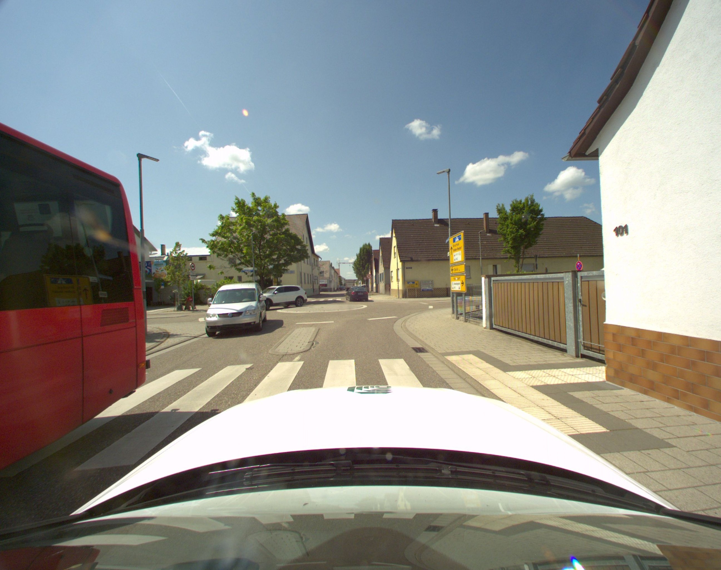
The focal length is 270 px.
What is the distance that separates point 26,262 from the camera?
226 centimetres

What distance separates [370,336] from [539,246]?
95.7ft

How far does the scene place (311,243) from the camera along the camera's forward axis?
49775mm

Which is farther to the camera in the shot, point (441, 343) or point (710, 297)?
point (441, 343)

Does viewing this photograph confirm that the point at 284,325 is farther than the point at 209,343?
Yes

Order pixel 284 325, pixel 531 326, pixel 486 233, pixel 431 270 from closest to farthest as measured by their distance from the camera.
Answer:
pixel 531 326, pixel 284 325, pixel 431 270, pixel 486 233

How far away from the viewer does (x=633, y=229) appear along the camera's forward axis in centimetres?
348

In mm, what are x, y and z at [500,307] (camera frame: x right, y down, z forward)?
(3920, 683, 7828)

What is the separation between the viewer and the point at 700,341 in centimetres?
283

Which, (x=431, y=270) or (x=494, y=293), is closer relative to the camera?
(x=494, y=293)

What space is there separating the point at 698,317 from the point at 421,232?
28.4 metres

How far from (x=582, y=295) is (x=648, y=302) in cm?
176

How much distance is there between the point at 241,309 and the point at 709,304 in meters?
10.1

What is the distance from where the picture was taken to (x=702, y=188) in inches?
110

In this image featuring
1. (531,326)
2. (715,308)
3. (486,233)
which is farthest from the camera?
(486,233)

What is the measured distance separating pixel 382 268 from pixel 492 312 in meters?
35.5

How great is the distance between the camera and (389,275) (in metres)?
41.4

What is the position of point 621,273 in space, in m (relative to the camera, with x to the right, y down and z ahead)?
(3.46, -0.14, 3.65)

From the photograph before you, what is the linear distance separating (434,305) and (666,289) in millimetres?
14629

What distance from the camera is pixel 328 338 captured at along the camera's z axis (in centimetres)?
771

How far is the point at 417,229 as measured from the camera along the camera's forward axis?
30.6 metres

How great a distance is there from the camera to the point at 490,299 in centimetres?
841

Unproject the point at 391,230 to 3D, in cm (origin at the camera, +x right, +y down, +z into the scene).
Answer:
(310, -629, 3234)
